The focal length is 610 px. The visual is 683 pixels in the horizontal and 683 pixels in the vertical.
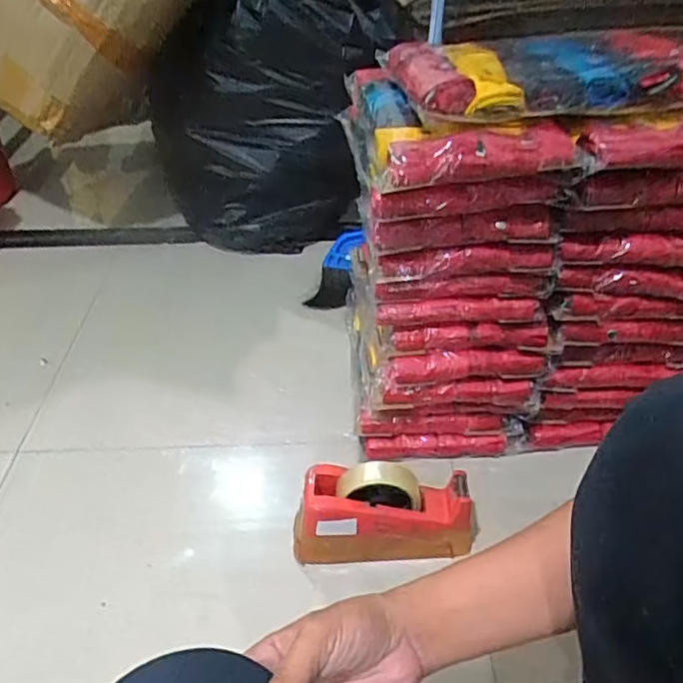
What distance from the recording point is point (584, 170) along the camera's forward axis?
0.580 meters

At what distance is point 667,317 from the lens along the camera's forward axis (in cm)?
71.1

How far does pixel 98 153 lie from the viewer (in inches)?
69.14

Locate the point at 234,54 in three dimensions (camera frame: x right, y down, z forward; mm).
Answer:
(-169, -452, 962)

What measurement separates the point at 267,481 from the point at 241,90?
62.9 cm

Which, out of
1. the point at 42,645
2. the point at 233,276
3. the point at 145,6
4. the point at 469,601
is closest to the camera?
the point at 469,601

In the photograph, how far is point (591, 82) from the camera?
0.606m

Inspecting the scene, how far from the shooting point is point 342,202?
48.16 inches

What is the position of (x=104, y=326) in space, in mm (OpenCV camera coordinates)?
(-430, -28, 1108)

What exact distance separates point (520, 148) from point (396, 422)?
0.370m

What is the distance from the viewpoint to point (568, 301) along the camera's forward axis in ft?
2.304

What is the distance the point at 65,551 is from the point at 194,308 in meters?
0.478

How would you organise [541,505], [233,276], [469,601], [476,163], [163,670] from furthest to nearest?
1. [233,276]
2. [541,505]
3. [476,163]
4. [469,601]
5. [163,670]

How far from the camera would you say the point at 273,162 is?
1.084 metres

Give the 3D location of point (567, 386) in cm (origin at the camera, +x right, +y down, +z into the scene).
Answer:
(28.7, 5.8, 77.5)

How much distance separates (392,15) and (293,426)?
2.035 ft

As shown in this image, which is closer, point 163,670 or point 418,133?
point 163,670

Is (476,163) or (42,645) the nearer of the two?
(476,163)

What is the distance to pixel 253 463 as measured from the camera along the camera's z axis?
2.686 ft

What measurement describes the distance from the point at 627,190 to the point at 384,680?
1.638 feet

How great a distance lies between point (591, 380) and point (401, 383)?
24.3 centimetres

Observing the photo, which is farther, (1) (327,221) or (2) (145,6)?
(1) (327,221)

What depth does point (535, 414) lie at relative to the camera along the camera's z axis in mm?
795
